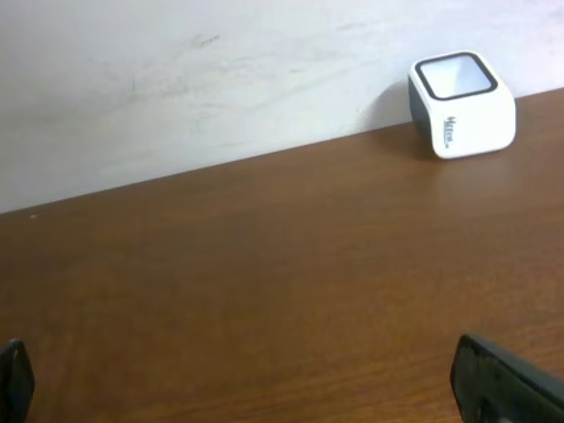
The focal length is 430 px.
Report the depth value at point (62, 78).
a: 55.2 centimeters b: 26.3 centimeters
a
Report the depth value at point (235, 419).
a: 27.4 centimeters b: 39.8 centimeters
a
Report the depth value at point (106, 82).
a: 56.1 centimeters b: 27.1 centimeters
a
